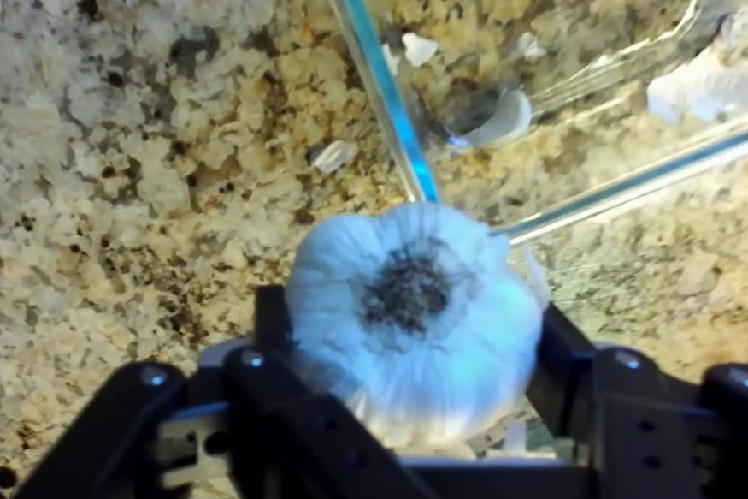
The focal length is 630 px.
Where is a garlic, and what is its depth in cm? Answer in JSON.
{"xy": [416, 311], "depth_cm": 13.4}
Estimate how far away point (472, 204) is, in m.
0.280
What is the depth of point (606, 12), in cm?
24.8
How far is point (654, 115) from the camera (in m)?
0.263
